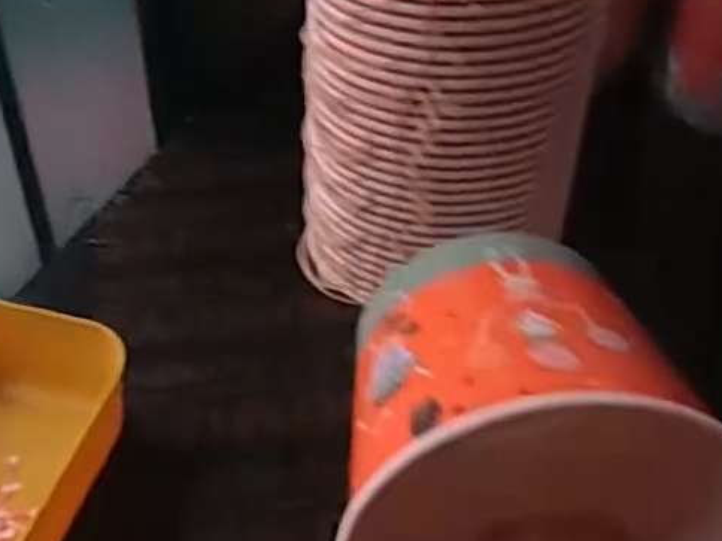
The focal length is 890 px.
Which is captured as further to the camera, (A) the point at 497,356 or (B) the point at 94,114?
(B) the point at 94,114

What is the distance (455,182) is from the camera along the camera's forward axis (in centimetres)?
50.1

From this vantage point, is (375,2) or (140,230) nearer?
(375,2)

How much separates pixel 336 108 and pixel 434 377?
8.04 inches

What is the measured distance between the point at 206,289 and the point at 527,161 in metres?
0.222

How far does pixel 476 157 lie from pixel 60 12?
1.793 feet

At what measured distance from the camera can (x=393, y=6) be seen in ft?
1.428

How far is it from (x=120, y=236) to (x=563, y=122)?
308 millimetres

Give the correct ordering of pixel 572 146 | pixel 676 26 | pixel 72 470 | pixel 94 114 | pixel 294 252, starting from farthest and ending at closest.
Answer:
pixel 94 114
pixel 676 26
pixel 294 252
pixel 572 146
pixel 72 470

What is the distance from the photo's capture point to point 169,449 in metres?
0.486

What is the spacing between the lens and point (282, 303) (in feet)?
1.892

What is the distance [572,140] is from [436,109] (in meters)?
0.128

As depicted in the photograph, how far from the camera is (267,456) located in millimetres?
491

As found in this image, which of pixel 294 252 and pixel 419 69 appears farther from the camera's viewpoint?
pixel 294 252

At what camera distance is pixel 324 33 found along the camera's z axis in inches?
18.93

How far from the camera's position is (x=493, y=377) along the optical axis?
335mm

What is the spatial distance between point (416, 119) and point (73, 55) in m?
0.552

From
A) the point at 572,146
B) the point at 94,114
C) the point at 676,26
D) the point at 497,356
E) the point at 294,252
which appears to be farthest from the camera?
the point at 94,114

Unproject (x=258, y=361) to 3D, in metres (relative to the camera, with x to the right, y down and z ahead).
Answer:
(-0.063, 0.055, 0.539)

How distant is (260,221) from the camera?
2.128ft

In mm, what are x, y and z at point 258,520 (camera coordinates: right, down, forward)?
(-54, 131, 468)

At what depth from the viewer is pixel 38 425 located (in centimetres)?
50.2

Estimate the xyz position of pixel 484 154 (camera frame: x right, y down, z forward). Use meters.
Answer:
(0.066, -0.064, 0.498)
